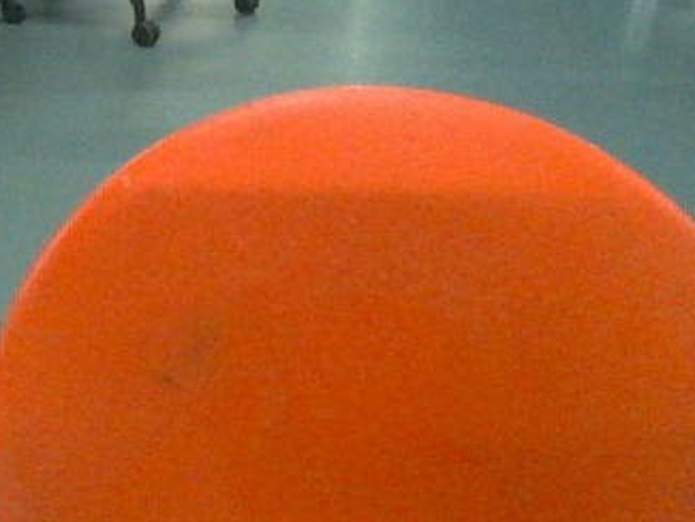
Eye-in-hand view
The point at column 554, row 137 appears at a camera distance of 0.09 metres.
The point at column 272, row 394 appears at a camera distance of 0.07 metres.
The point at column 492, row 170 appears at a camera distance of 0.08 metres.
The point at column 197, row 178 appears at a camera distance of 0.08 metres.
The point at column 178, row 257 appears at a camera distance of 0.07 metres.
